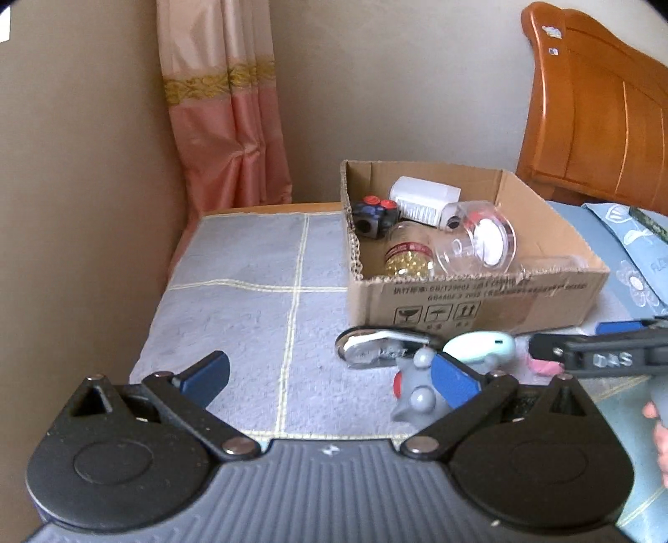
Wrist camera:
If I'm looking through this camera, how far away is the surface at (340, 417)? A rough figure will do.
About 20 cm
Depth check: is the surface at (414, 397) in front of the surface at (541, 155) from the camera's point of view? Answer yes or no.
Yes
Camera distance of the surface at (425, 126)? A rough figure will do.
About 79 cm
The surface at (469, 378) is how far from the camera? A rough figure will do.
About 10 cm
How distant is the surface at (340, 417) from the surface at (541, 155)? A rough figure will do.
About 81 cm
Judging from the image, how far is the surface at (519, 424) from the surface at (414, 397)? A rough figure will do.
About 13 cm
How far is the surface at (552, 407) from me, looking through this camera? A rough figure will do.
About 7 cm
